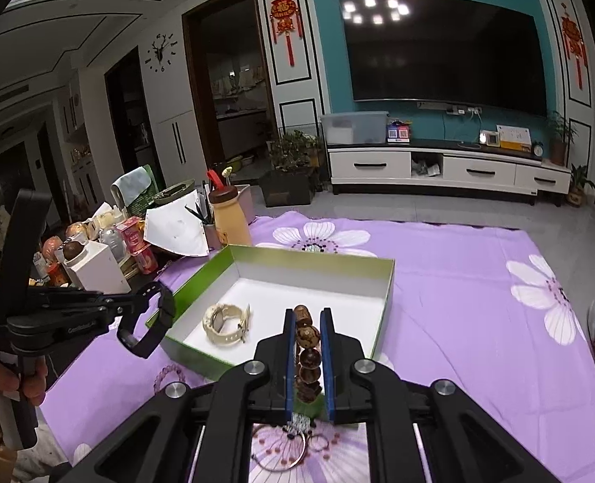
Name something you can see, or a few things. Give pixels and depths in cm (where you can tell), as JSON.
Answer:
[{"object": "brown bead bracelet", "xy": [307, 352]}, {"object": "television", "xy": [441, 51], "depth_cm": 133.8}, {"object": "cream watch", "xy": [225, 324], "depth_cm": 36.8}, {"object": "green box", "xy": [386, 288]}, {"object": "purple flowered cloth", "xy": [462, 305], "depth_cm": 31.5}]

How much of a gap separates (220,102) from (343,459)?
4.27 m

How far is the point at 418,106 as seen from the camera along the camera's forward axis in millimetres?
1687

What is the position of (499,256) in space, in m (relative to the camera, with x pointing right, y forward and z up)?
(0.383, 0.387, -0.026)

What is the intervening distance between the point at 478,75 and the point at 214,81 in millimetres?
3775

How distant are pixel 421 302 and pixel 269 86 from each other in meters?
2.23

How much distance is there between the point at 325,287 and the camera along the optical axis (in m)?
0.40

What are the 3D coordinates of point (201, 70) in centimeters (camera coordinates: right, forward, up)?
(-104.6, 223.2, 184.3)

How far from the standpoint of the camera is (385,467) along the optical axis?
0.128ft

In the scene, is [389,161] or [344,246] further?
[389,161]

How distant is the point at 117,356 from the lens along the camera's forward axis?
0.32m

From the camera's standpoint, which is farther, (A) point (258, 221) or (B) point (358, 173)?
(B) point (358, 173)

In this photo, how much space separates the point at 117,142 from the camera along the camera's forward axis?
115.67 inches

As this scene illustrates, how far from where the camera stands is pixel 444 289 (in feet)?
1.16

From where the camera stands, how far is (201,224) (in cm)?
56.5

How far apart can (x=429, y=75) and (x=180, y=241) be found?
78.50 inches

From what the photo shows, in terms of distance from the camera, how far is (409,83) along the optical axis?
1.57m

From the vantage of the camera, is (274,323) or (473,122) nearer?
(274,323)
